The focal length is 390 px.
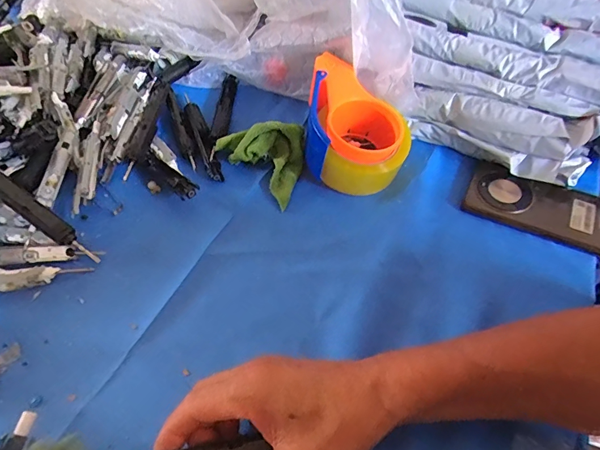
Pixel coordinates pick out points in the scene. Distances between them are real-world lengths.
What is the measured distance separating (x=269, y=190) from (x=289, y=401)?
24.6cm

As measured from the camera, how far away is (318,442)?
9.02 inches

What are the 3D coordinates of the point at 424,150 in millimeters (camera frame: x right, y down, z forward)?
(148, -89, 464)

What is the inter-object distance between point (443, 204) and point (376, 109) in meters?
0.124

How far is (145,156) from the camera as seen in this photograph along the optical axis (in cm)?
45.2

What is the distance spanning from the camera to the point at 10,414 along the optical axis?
31.4 cm

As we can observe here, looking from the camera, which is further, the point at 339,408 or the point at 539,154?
the point at 539,154

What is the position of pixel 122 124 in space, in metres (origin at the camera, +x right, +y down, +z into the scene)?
(-0.212, -0.120, 0.468)

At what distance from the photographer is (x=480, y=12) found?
424 millimetres

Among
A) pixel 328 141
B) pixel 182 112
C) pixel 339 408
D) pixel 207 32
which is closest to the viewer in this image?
pixel 339 408

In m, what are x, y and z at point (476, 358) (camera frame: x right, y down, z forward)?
(0.118, 0.089, 0.260)

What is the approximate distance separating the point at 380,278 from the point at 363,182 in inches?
4.08

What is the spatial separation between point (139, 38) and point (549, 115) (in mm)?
516

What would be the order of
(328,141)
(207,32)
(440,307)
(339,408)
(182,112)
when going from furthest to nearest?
(207,32) > (182,112) > (328,141) > (440,307) > (339,408)

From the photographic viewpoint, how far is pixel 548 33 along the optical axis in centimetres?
40.4

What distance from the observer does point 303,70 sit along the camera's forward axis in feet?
1.641

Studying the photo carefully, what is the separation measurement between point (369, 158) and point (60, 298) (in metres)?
0.328

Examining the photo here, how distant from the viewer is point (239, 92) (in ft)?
1.778

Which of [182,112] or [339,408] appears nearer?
[339,408]

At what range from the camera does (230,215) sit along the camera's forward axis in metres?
0.413

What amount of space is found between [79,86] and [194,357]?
1.281 feet

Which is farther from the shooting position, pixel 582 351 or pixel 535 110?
pixel 535 110

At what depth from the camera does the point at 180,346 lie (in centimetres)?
34.0
